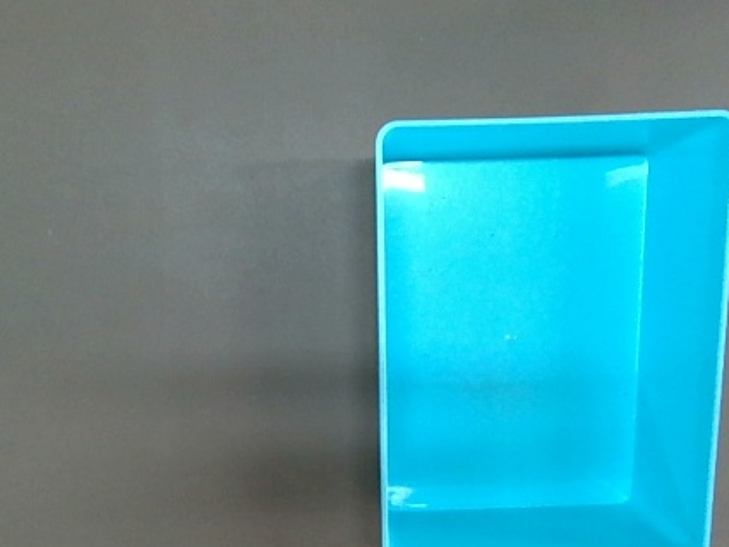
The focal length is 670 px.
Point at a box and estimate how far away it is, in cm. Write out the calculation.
Pixel: (688, 336)
Edge pixels: (380, 346), (724, 341)
Size in the image = √((724 − 380)² + (346 − 341)²) = 344 px
Actual size ≈ 24.8 cm
Depth = focal length × actual size ÷ size in the image = 670 × 24.8 ÷ 344 = 48.3 cm
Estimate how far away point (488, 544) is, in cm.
50.2
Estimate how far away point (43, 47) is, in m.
0.521
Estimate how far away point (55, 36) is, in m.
0.520
